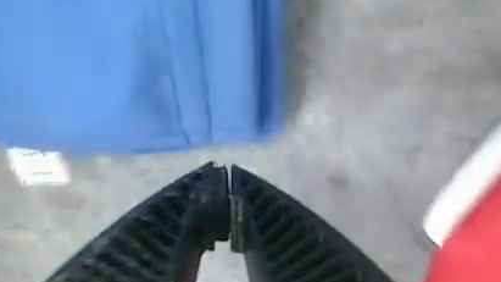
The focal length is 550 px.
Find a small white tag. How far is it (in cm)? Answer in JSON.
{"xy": [35, 169], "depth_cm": 16.9}
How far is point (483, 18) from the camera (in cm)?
13.8
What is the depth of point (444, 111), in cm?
15.1
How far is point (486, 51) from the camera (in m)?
0.14
